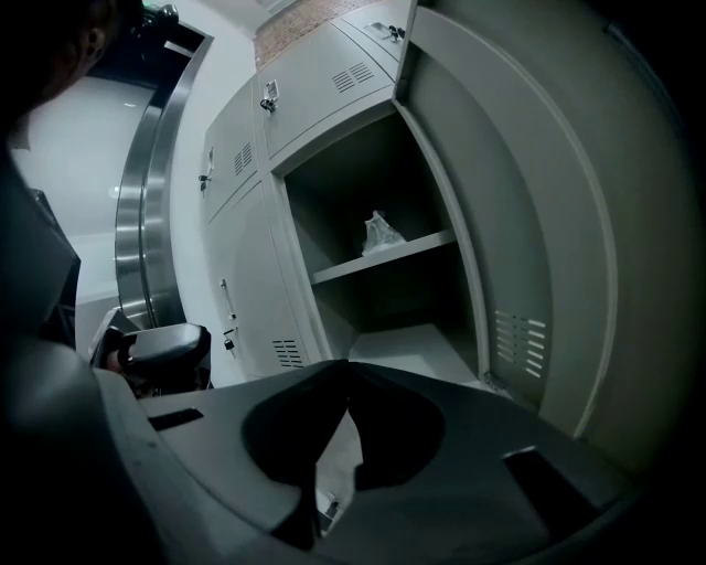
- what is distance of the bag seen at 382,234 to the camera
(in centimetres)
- 32.1cm
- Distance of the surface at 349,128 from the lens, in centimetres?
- 21.5cm
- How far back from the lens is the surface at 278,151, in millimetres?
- 257mm
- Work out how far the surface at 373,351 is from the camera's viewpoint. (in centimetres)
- 38.7cm
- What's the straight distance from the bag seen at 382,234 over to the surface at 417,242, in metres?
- 0.094m
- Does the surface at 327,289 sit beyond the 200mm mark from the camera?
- yes
